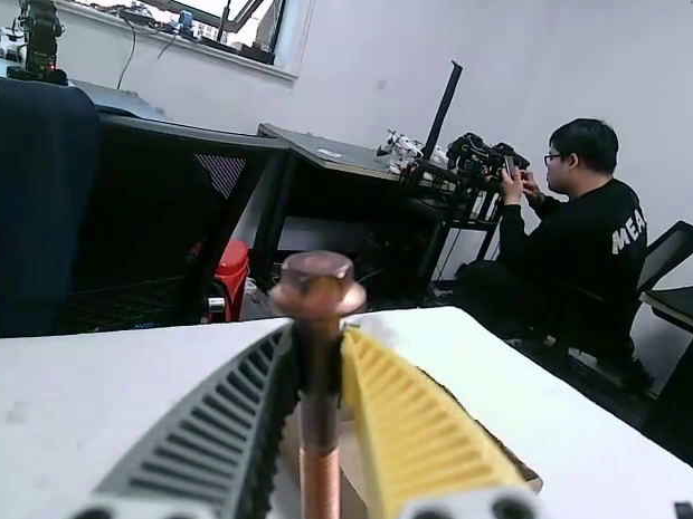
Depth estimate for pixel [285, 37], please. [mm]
The camera sees pixel [285, 37] at a depth of 2129 millimetres.
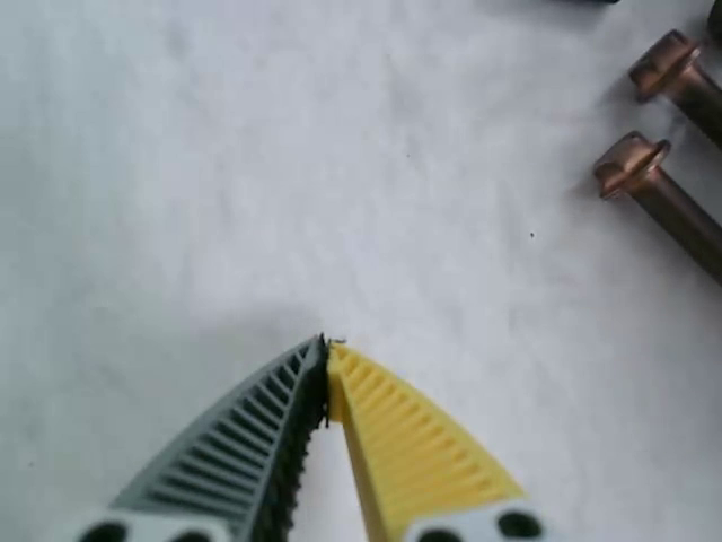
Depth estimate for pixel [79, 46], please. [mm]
The camera sees pixel [79, 46] at a depth of 137 millimetres.
